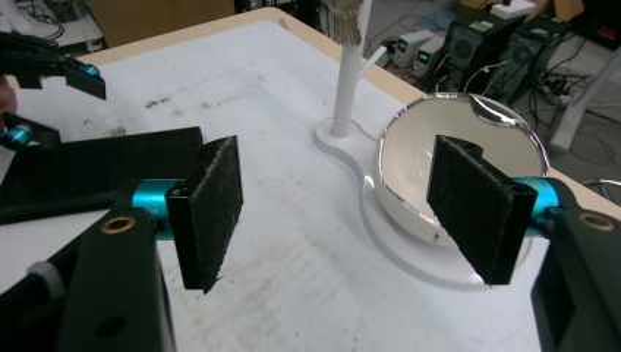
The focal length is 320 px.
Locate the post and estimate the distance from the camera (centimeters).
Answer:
[349,81], 32.4 centimeters

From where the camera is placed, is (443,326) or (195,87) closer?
(443,326)

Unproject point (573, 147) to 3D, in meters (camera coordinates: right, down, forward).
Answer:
(1.185, -0.131, 1.415)

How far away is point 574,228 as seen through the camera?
6.6cm

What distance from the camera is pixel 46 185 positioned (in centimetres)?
30.6

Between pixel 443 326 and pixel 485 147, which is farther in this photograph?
pixel 485 147

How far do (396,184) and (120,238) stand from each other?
256 mm

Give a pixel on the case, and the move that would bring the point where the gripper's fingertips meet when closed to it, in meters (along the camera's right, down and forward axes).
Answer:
[94, 167], offset (-0.229, -0.017, 0.210)

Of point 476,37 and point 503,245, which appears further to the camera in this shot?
point 476,37

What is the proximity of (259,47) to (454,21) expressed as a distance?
1191 millimetres

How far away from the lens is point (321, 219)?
0.311m

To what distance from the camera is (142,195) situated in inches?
3.19

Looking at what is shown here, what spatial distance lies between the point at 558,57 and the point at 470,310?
7.689ft

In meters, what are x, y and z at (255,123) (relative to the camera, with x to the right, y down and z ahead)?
(-0.069, -0.067, 0.407)

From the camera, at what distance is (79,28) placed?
1.735m

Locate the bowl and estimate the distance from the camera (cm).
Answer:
[410, 154], 30.9 cm

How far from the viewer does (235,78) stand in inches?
18.62

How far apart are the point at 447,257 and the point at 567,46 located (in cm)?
253.9

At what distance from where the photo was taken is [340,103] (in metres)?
0.346

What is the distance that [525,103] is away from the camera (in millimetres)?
1600
